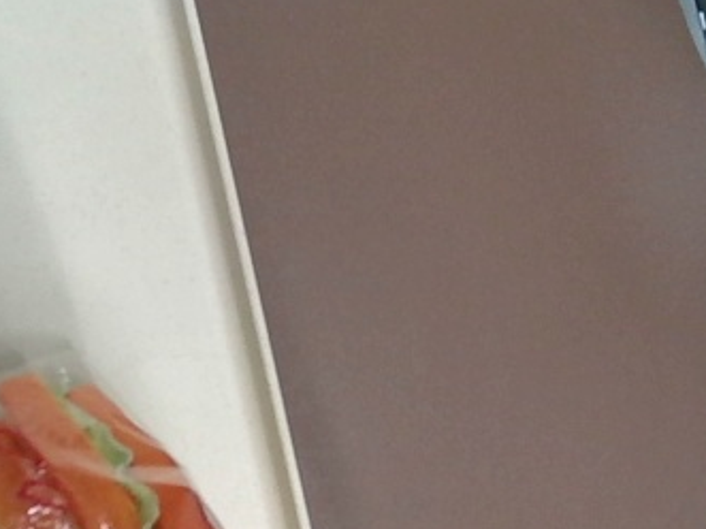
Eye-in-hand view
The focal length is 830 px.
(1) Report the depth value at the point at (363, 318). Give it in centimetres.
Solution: 27.0 centimeters
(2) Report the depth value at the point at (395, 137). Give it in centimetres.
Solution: 28.0 centimeters
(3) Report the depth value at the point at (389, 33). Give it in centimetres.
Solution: 28.3 centimeters
